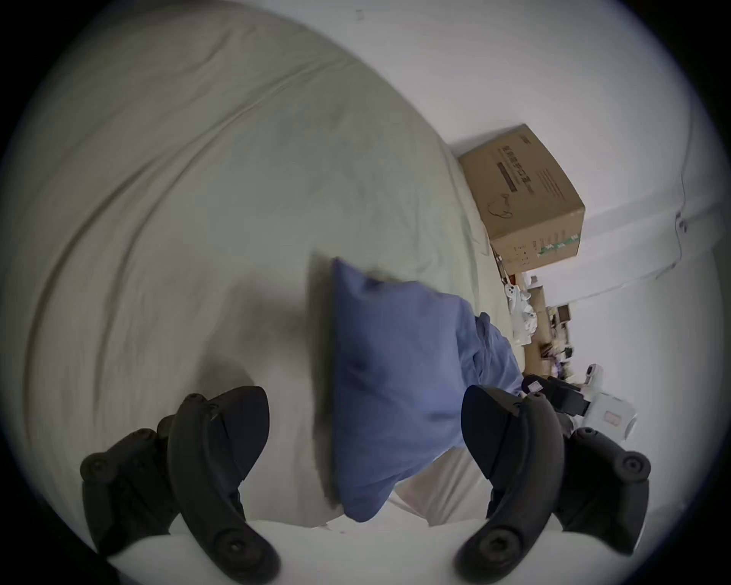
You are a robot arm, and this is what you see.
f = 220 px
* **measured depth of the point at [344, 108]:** 25 cm.
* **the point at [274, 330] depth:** 12 cm.
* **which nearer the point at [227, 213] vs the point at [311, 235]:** The point at [227, 213].
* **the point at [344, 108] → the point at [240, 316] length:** 33 cm.
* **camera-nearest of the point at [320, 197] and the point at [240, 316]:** The point at [240, 316].
